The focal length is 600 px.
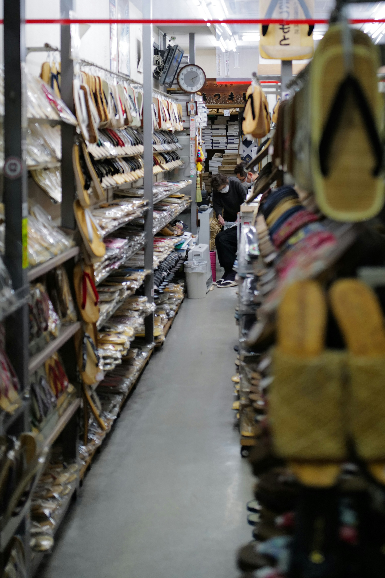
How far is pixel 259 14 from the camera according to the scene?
10.00 ft

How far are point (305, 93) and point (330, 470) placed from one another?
3.02 ft

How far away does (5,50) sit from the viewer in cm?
220

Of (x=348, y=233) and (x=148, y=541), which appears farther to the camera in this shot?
(x=148, y=541)

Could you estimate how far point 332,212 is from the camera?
1.14m

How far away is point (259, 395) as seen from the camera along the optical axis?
12.0 ft

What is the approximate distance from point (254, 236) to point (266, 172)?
63 cm

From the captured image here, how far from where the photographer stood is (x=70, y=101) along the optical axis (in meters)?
3.09

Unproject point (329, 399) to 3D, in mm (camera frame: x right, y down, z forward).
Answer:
(235, 189, 1023)

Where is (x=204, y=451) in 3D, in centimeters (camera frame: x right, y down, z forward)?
(8, 108, 396)

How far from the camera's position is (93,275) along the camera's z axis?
3.44 meters

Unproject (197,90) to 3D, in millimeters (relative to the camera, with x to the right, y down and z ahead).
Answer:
(69, -2890, 8672)

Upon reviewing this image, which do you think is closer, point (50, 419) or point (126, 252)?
point (50, 419)

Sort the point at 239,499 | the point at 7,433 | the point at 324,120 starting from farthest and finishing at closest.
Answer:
the point at 239,499, the point at 7,433, the point at 324,120

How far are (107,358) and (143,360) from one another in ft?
4.40

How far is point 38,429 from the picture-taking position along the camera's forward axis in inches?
106

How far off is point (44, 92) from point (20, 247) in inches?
41.0

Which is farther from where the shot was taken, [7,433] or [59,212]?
[59,212]

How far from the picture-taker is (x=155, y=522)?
3.14 metres

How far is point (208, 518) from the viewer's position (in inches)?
125

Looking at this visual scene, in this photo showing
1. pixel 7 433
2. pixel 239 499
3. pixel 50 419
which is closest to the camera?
pixel 7 433

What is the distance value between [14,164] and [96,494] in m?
2.03

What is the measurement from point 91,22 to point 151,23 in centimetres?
81
